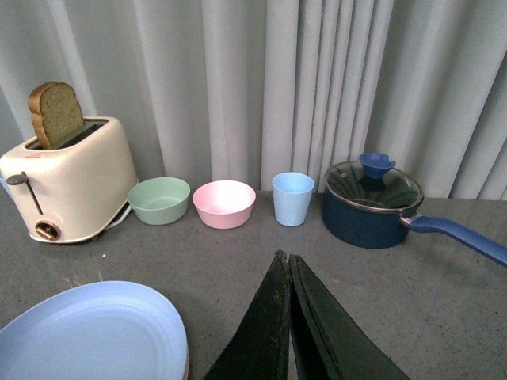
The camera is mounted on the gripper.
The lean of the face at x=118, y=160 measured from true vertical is 4°.
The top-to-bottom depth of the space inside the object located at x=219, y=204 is 3.7 centimetres.
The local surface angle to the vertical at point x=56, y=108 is 0°.
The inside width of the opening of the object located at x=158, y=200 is 11.2 centimetres.
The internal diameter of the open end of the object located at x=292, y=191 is 7.2 centimetres.
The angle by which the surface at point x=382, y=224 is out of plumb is 4°.
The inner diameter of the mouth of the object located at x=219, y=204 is 11.0 centimetres.
